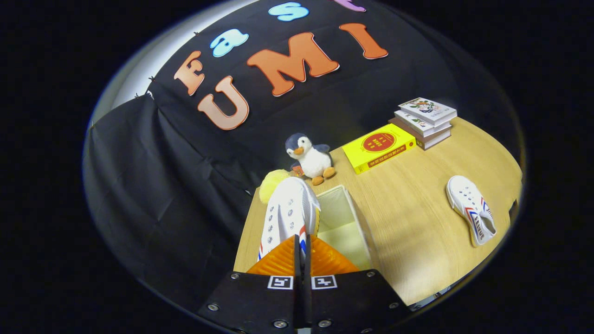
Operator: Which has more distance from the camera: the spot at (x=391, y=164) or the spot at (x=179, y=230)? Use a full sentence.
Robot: In terms of distance to the camera, between the spot at (x=179, y=230) and the spot at (x=391, y=164) the larger belongs to the spot at (x=179, y=230).
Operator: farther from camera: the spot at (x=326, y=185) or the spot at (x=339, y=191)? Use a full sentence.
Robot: Depth comparison of the spot at (x=326, y=185) and the spot at (x=339, y=191): the farther is the spot at (x=326, y=185).
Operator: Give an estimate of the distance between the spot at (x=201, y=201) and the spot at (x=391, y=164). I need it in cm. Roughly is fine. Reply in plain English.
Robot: Straight-line distance, the spot at (x=201, y=201) to the spot at (x=391, y=164): 107 cm.
